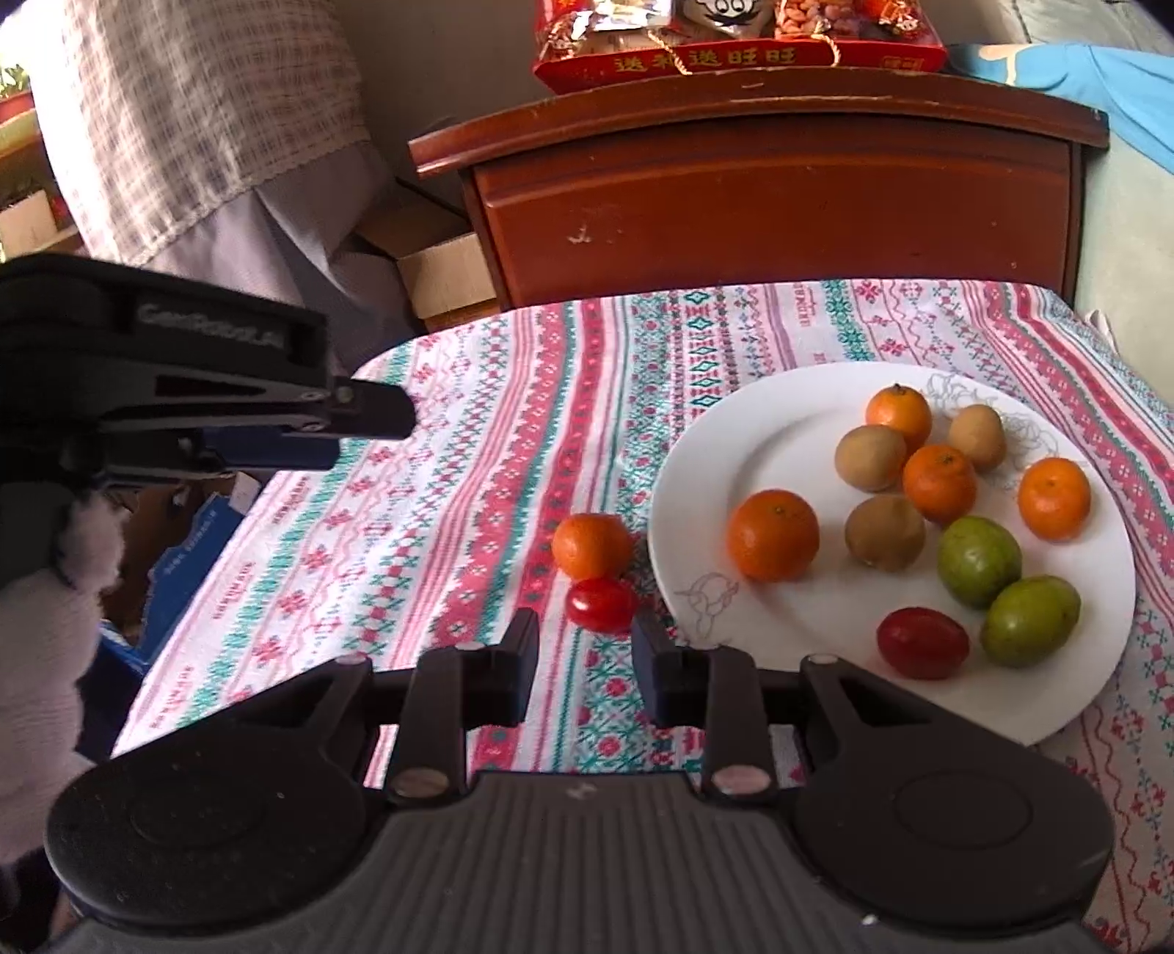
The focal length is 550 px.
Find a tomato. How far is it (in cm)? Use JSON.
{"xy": [599, 603], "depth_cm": 18.0}
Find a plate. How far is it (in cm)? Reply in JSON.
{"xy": [704, 470], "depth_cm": 22.2}
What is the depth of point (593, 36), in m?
0.385
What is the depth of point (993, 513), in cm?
17.4
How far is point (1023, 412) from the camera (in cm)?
19.6
